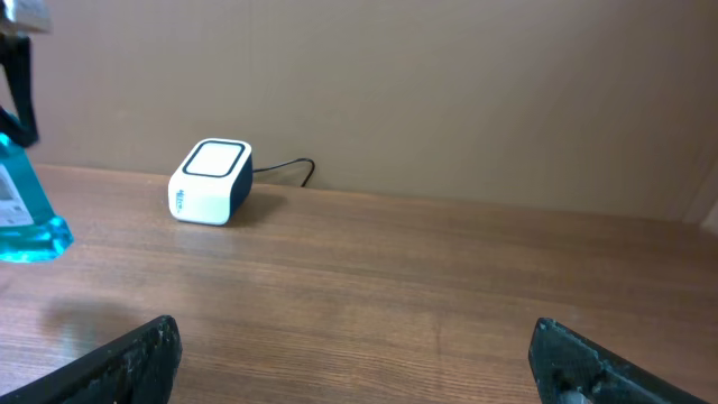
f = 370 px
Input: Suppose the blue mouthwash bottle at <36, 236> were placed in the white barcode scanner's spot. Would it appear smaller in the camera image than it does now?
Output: Yes.
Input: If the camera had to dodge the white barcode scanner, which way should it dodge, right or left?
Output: Right.
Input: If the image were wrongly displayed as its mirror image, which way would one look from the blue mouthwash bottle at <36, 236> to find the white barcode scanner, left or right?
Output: Left.
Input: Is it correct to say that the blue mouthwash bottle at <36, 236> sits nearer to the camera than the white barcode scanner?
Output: Yes.
